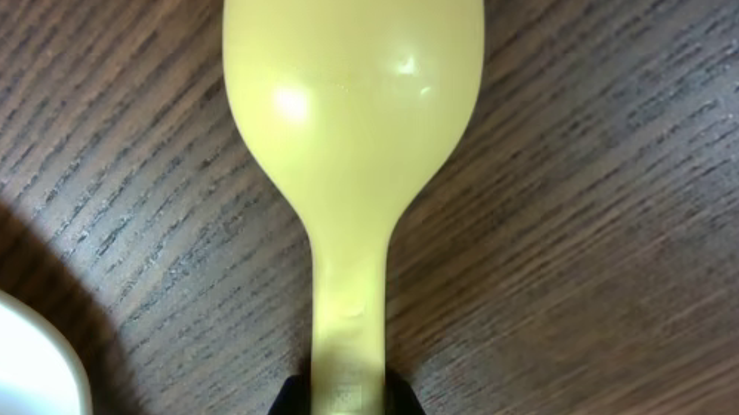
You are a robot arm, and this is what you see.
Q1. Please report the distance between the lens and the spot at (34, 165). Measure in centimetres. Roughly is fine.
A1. ~8 centimetres.

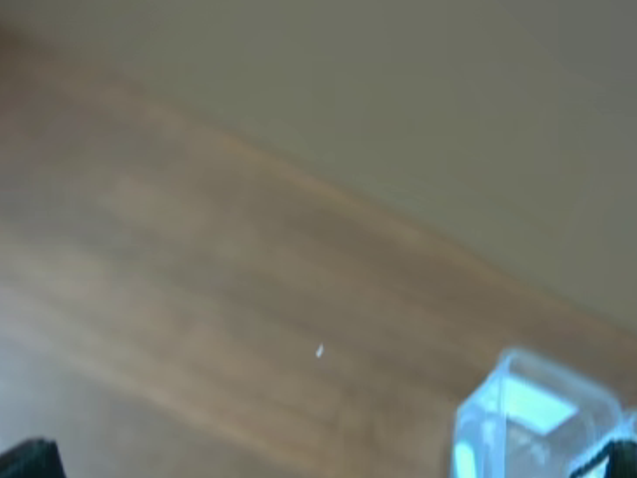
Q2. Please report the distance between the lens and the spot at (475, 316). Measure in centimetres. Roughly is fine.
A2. ~66 centimetres.

